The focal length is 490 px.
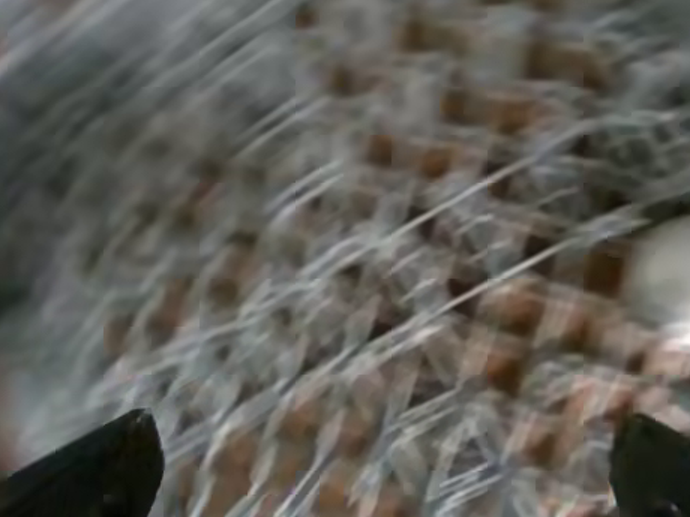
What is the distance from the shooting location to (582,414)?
0.881 feet

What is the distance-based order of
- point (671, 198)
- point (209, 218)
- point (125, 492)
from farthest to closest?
point (209, 218) > point (671, 198) > point (125, 492)

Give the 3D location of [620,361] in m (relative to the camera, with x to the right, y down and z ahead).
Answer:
(0.156, 0.059, 0.263)

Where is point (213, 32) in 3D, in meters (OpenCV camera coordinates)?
(-0.083, -0.145, 0.318)

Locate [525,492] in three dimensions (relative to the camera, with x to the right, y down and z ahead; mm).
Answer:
(107, 138, 277)

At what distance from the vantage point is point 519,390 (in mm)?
277

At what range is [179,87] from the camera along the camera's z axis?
1.066 ft

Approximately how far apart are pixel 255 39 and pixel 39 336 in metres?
0.249

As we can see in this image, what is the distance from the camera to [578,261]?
0.268 metres

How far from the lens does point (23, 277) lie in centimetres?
35.4

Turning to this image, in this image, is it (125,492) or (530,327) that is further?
(530,327)

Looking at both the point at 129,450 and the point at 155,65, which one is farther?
the point at 155,65

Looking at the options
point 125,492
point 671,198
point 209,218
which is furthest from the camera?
point 209,218

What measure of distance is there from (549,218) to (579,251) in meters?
0.025

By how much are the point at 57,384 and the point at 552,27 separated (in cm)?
39.2

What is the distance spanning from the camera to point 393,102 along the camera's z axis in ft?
0.962

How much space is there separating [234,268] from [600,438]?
0.242m

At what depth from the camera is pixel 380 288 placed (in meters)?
0.295

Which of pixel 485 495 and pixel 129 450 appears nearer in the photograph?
pixel 129 450

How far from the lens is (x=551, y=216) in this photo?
0.890ft

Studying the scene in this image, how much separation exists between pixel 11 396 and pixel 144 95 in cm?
22.7

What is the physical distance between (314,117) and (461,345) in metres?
0.166

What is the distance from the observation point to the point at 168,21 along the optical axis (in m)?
0.321
